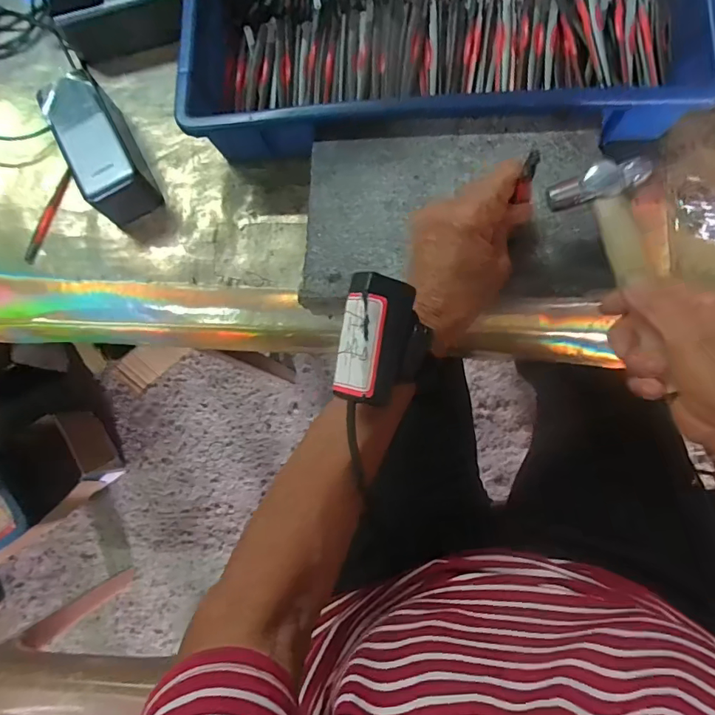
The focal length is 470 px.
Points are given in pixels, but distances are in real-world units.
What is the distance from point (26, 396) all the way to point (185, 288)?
65.9 centimetres

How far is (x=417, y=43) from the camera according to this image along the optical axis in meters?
0.400

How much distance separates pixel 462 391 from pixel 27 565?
970 millimetres

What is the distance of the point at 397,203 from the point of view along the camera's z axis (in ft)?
1.213

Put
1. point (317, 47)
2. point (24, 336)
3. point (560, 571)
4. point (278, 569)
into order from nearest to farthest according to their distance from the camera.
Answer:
point (278, 569) → point (560, 571) → point (317, 47) → point (24, 336)

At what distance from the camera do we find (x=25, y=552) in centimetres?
93.8

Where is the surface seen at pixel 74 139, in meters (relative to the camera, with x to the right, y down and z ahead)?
(-0.247, -0.191, 0.408)

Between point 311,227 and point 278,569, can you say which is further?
point 311,227

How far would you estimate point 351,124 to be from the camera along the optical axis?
375 millimetres

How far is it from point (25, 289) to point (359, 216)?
33.4 cm

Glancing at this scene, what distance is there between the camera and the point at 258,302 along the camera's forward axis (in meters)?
0.433

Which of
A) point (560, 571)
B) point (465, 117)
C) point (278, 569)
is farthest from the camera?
point (465, 117)

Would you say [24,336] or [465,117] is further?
[24,336]

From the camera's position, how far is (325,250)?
0.368 m

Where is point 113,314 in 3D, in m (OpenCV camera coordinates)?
(-0.235, -0.042, 0.450)

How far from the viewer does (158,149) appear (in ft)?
1.510

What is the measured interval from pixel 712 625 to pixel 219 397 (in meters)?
0.828

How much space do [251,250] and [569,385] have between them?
322mm

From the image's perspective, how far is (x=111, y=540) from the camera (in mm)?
939

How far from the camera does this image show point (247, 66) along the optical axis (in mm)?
424

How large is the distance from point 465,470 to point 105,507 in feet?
2.642

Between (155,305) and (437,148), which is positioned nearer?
(437,148)

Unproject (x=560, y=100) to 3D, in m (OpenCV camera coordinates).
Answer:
(0.158, -0.200, 0.362)
